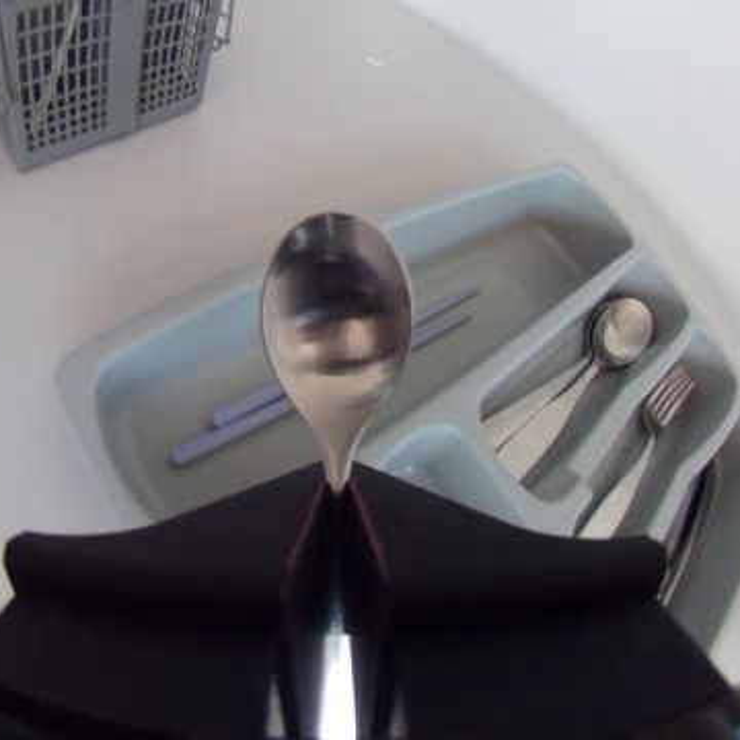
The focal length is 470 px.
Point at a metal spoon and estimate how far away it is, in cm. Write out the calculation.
Pixel: (336, 290)
Edge pixels: (268, 352), (408, 352)
Size in pixels = 408 − 268 = 140 px
Physical size ≈ 2.6 cm
Depth = focal length × physical size ÷ size in pixels = 470 × 2.6 ÷ 140 = 8.7 cm
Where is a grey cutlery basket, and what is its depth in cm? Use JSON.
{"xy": [85, 64], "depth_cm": 19.6}
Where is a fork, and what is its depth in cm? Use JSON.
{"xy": [664, 399], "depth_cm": 26.8}
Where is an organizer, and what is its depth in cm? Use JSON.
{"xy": [523, 237], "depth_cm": 32.7}
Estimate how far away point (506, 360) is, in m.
0.188
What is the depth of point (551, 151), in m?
0.459
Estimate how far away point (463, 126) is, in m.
0.409
